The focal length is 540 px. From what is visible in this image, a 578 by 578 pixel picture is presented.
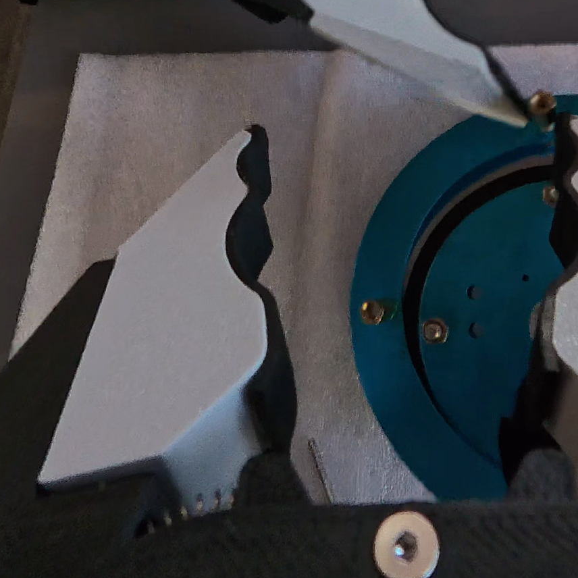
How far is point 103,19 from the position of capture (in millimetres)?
239

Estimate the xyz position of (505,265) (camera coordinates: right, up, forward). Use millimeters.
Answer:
(60, 6, 144)

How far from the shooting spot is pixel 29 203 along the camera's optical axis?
247 mm

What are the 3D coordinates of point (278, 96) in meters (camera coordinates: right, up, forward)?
(-0.004, 0.074, 0.202)

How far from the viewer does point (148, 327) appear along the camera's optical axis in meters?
0.087

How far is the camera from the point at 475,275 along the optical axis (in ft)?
0.486

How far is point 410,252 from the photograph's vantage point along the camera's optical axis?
15.7 cm

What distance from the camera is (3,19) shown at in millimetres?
1275

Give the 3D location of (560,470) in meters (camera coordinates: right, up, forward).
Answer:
(0.030, -0.019, 0.059)

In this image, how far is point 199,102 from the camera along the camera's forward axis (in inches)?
8.49

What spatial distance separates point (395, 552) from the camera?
0.192 ft

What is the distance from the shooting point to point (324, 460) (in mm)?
189
